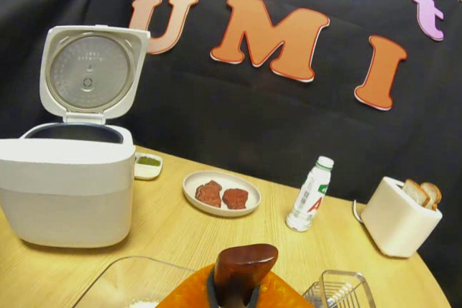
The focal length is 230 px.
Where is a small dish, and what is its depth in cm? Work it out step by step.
Pixel: (233, 182)
Edges: (183, 188), (260, 199)
Span in pixels = √((260 − 183)² + (199 − 188)²) = 78 px
Real span ≈ 20.1 cm
Depth = focal length × real span ÷ span in pixels = 230 × 20.1 ÷ 78 = 59.3 cm
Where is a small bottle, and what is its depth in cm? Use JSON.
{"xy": [312, 192], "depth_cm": 45.6}
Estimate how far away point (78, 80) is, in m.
0.362
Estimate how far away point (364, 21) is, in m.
0.527
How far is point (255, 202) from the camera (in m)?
0.560
